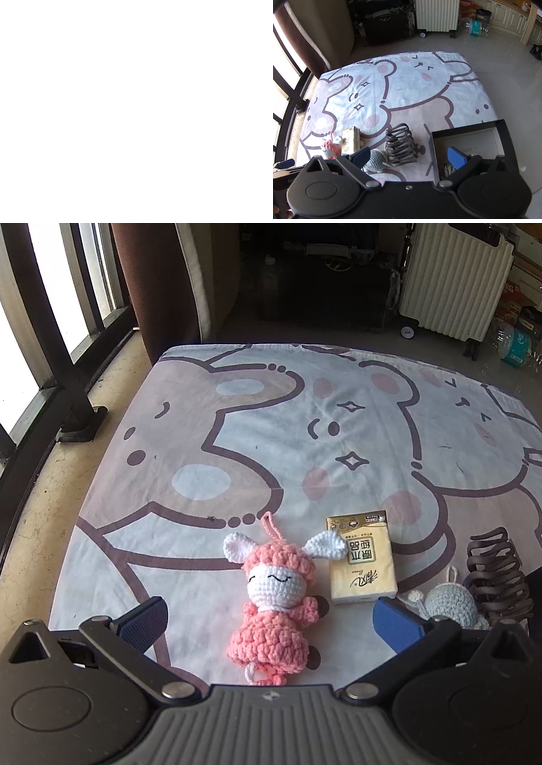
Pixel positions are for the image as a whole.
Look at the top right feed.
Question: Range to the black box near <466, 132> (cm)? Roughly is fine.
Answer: 29

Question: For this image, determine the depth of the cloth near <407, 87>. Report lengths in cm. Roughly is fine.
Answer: 41

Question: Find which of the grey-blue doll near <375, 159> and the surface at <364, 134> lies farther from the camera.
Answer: surface at <364, 134>

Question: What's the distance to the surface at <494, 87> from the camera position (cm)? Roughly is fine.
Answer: 61

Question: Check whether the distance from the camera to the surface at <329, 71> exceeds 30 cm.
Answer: yes

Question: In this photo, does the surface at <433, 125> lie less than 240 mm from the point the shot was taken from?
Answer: no

